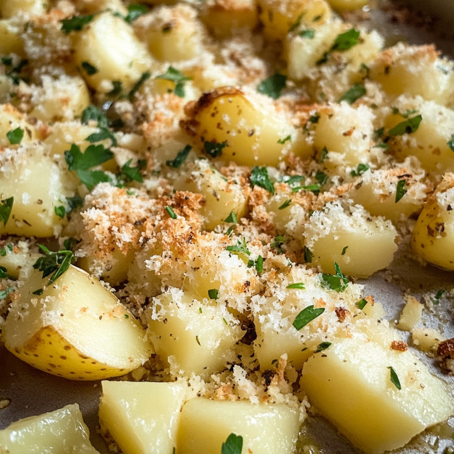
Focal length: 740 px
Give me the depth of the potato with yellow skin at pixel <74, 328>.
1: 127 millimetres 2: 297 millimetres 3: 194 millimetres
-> 3: 194 millimetres
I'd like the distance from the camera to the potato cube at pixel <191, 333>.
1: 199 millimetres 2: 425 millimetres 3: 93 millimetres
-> 1: 199 millimetres
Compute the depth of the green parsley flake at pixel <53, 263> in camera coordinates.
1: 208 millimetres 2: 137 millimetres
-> 1: 208 millimetres
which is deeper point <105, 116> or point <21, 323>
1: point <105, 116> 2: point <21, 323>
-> 1: point <105, 116>
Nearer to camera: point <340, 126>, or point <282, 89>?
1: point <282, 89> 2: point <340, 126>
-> 2: point <340, 126>
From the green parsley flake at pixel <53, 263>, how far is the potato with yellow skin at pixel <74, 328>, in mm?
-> 23 millimetres
